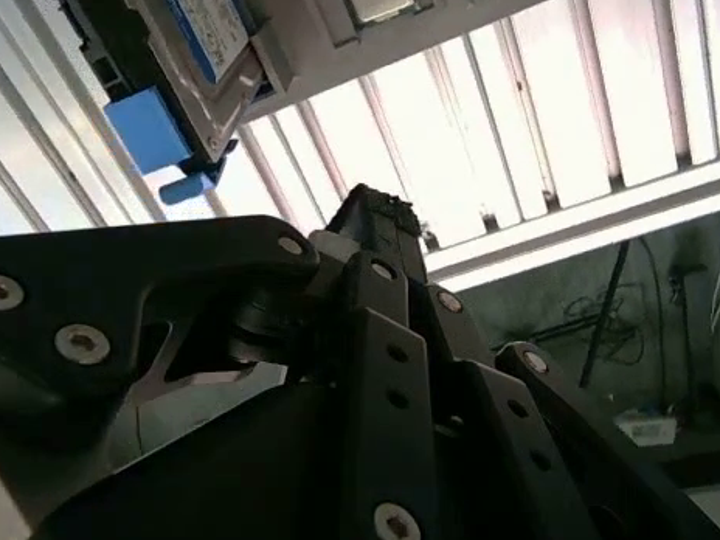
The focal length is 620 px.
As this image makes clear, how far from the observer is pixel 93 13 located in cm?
18.7

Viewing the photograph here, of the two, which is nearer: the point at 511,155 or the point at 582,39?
the point at 582,39

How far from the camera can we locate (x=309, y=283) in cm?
11.3

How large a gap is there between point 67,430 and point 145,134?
0.154 m

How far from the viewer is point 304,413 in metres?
0.084

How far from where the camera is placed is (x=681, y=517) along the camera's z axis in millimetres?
92

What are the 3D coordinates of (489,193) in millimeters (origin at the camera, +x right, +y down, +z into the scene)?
(81, -48, 389)

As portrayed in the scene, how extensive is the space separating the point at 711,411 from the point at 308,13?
1.671 m

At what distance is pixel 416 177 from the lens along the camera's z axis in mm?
384

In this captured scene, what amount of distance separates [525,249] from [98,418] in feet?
1.214

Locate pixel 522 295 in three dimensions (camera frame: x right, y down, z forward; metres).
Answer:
(0.370, 0.058, 1.426)

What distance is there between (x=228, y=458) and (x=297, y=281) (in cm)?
4.4

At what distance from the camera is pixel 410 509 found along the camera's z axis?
6.7 cm

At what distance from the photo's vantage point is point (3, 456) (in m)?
0.065

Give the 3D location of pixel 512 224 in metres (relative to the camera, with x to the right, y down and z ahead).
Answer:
(0.098, -0.030, 0.400)

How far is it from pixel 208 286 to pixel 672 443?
1855mm

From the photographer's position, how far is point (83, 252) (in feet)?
0.276

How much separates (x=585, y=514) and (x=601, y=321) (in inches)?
53.34

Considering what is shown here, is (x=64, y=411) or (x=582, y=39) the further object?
(x=582, y=39)

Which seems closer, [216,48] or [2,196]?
[216,48]

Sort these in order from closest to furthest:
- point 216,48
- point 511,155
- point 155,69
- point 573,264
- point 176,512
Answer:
point 176,512, point 155,69, point 216,48, point 511,155, point 573,264

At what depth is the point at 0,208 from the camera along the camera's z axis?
398 millimetres

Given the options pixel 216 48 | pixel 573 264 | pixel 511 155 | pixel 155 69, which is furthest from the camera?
pixel 573 264
